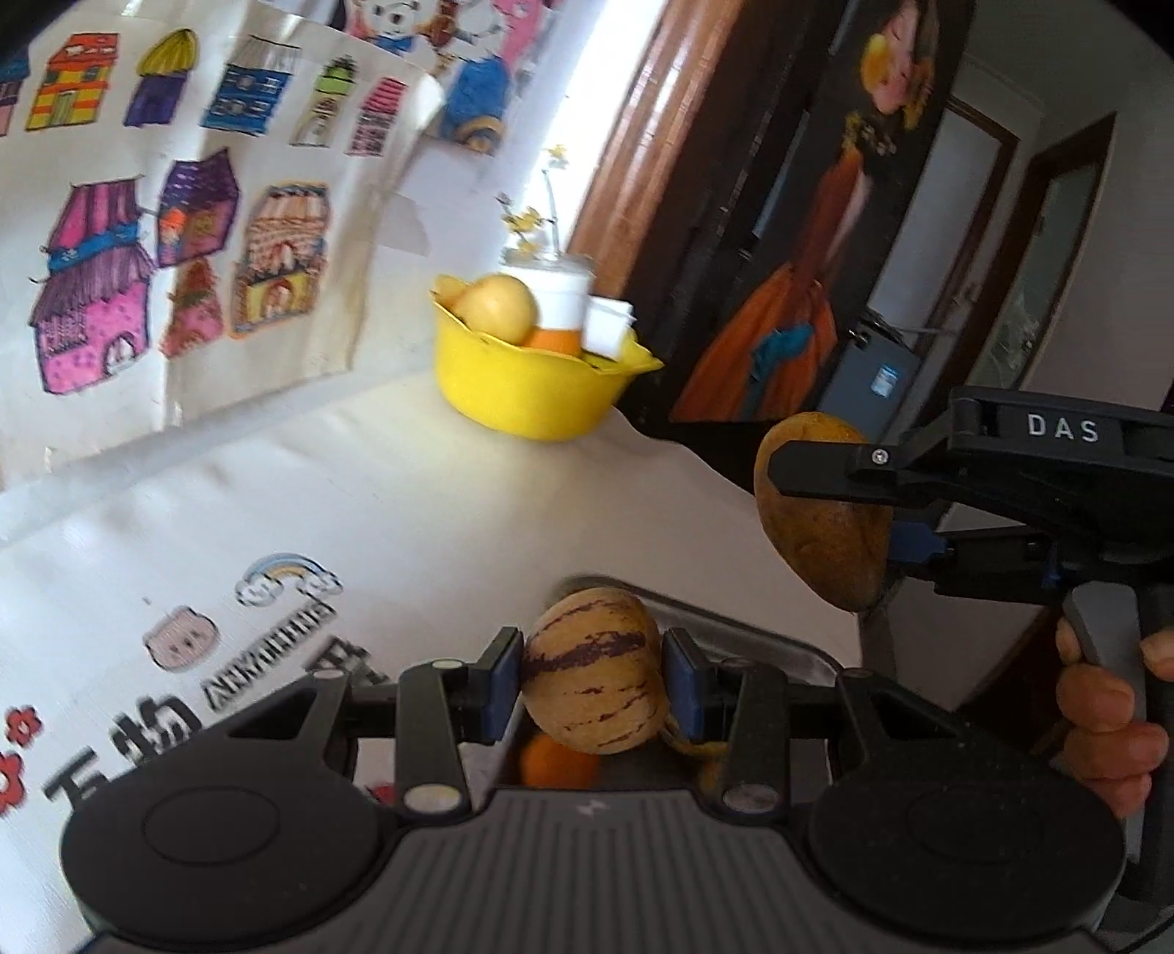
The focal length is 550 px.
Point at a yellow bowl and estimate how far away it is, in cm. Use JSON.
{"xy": [540, 395], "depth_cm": 42.3}
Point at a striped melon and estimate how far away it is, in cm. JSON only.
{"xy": [593, 690], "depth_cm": 12.7}
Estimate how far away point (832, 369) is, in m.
1.335
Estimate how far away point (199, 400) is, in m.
0.275
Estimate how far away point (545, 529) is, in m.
0.381
